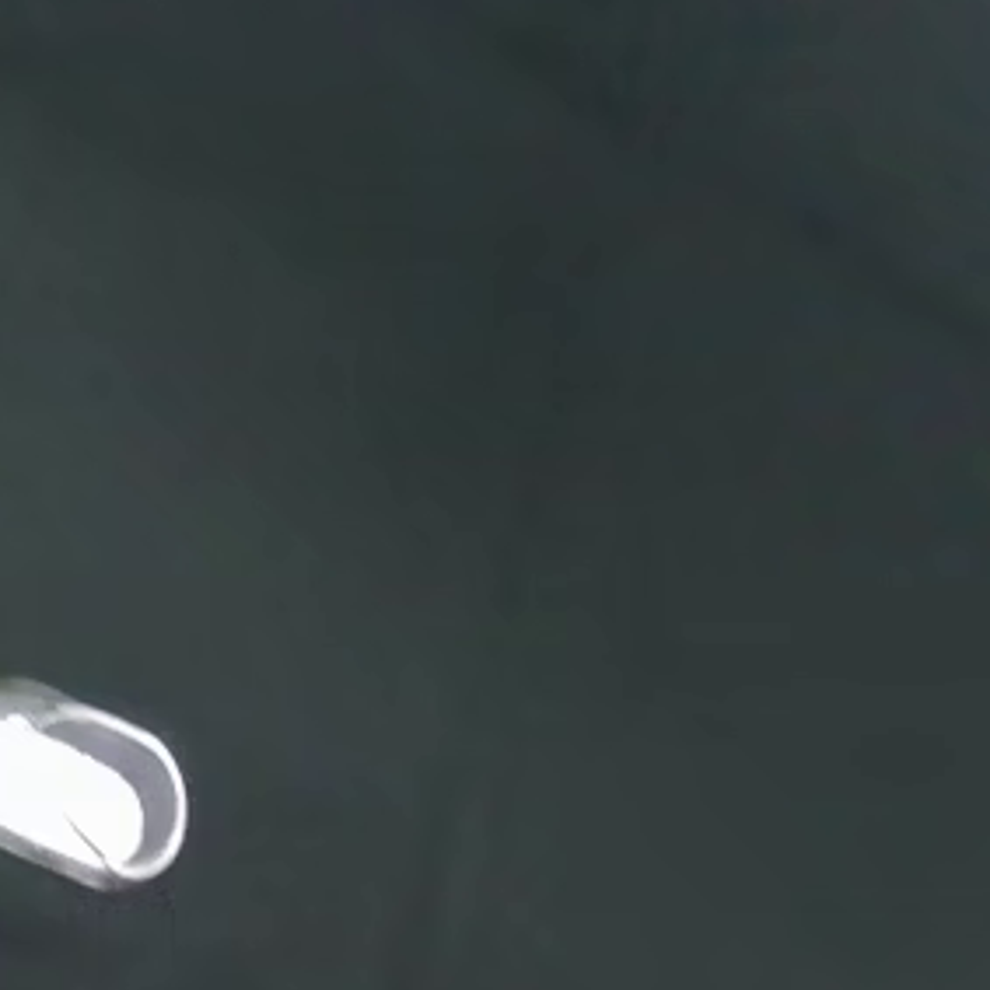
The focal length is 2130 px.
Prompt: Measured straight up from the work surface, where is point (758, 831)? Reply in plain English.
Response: Its height is 0.0 cm.

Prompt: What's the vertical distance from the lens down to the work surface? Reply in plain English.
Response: The camera is at 43.2 cm.

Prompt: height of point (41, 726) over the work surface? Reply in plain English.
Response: Its height is 2.0 cm.

